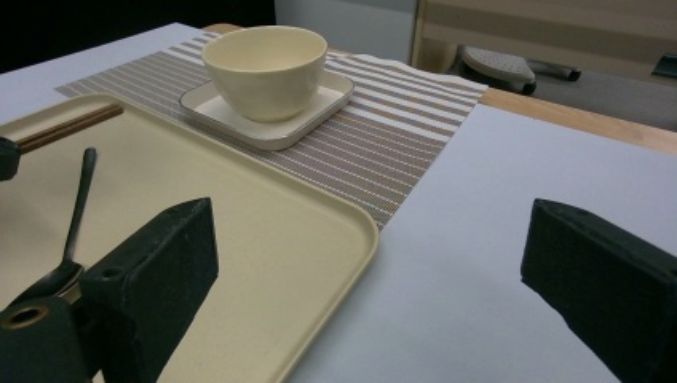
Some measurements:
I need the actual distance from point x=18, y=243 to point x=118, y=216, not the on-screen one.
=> about 6.4 cm
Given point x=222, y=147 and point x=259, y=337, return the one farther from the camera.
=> point x=222, y=147
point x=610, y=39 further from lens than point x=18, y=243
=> yes
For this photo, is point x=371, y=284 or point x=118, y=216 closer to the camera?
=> point x=371, y=284
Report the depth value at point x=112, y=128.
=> about 34.8 cm
